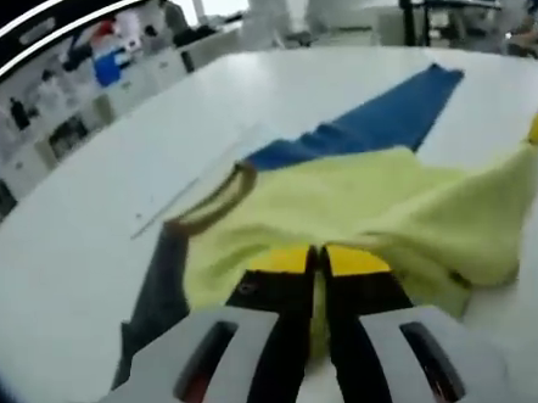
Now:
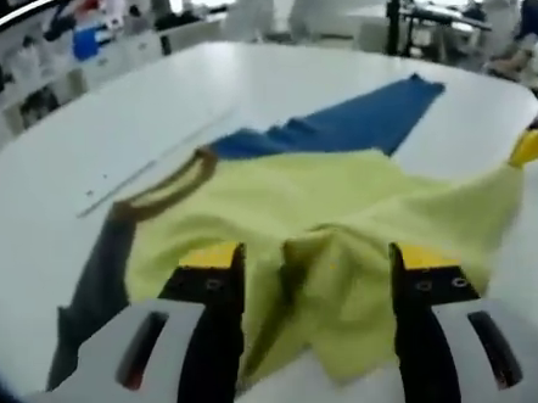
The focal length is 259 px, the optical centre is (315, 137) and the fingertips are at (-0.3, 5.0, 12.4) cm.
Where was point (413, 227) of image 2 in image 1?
[440, 218]
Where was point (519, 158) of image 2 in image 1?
[536, 135]
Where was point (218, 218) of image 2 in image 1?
[264, 226]
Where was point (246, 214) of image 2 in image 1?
[289, 220]
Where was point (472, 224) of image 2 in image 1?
[496, 209]
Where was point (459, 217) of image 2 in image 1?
[484, 203]
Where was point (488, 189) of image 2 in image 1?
[510, 171]
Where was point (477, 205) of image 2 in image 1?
[500, 188]
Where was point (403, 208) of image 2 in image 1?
[430, 201]
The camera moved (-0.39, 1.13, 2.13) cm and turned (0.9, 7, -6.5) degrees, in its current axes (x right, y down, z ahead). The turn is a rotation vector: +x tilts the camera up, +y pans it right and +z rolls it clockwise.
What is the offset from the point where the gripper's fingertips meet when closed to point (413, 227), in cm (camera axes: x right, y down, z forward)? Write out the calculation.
Match in image 1: (440, 218)
Lens distortion: too large to triangulate
Depth by eye ~ 17.8 cm
Right of the camera ~ 7.4 cm
Down from the camera ~ 6.8 cm
From the fingertips = (right, down, depth) - fingertips = (7.4, 6.8, 17.8) - (-0.3, 5.0, 12.4) = (7.7, 1.8, 5.4) cm
Between the fingers? no
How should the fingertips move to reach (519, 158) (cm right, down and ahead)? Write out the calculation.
Match in image 1: (536, 135)
Lens distortion: too large to triangulate
Depth by eye ~ 22.5 cm
Right of the camera ~ 23.0 cm
Down from the camera ~ 2.4 cm
From the fingertips = (right, down, depth) - fingertips = (23.0, 2.4, 22.5) - (-0.3, 5.0, 12.4) = (23.3, -2.6, 10.1) cm
Between the fingers? no
